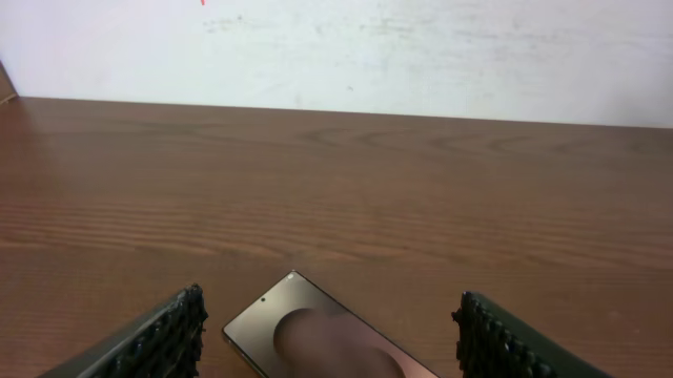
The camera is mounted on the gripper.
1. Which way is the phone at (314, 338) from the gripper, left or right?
left
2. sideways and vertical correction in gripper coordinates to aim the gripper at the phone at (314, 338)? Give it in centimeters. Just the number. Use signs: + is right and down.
-1.7, 13.4
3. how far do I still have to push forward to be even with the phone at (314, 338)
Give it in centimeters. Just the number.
10.3
